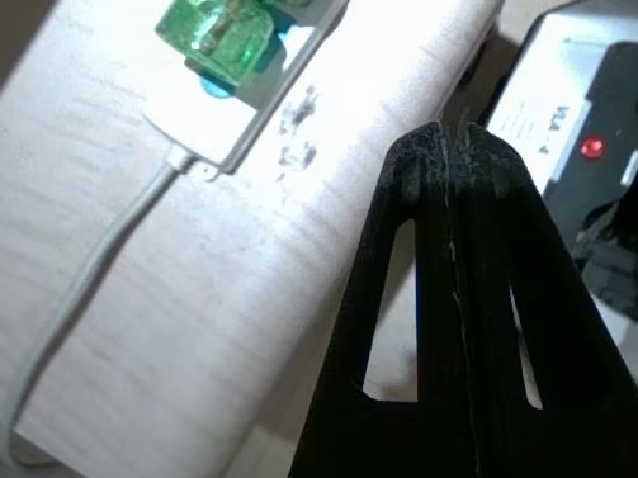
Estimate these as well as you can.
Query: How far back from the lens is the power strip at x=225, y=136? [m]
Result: Maybe 0.436 m.
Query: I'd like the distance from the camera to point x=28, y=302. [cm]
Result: About 45.5 cm from the camera.
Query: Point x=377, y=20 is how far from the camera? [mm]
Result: 436 mm, roughly.
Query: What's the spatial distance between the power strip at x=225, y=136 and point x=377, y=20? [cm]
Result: That's roughly 10.3 cm.
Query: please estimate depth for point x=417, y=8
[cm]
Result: Looks like 43.4 cm.
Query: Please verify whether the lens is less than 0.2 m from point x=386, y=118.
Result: No
